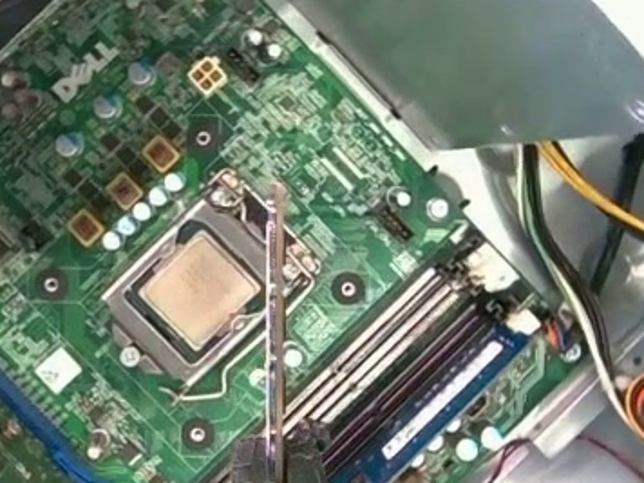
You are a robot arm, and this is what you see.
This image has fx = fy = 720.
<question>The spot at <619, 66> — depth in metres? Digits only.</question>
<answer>0.131</answer>
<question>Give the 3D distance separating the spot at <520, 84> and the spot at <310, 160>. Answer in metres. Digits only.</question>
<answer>0.103</answer>
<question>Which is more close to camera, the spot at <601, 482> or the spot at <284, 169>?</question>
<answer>spot at <284, 169></answer>
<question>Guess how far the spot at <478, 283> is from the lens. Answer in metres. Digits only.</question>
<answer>0.261</answer>
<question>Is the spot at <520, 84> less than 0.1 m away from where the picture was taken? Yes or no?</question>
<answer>no</answer>
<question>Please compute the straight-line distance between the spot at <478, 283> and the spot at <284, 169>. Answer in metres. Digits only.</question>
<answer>0.079</answer>
